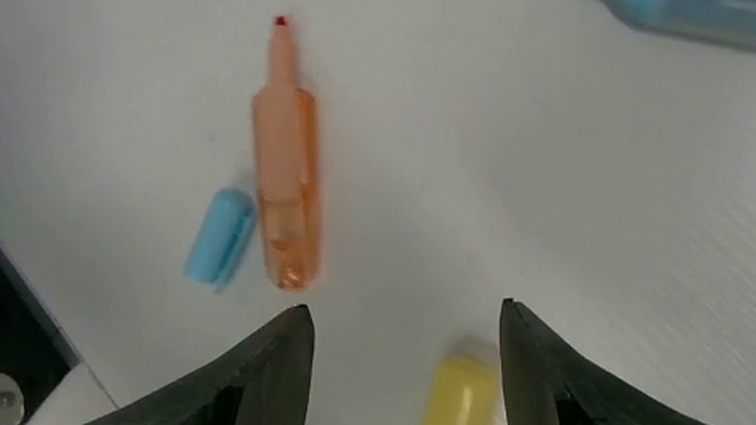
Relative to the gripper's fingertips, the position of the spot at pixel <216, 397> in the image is lower.
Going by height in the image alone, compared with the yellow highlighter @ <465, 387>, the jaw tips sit higher.
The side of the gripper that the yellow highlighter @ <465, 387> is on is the right.
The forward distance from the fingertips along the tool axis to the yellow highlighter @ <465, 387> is 1.1 inches.
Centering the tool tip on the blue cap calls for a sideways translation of 3.1 inches to the left.
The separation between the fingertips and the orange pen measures 5.6 inches.
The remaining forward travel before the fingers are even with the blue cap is 3.9 inches.
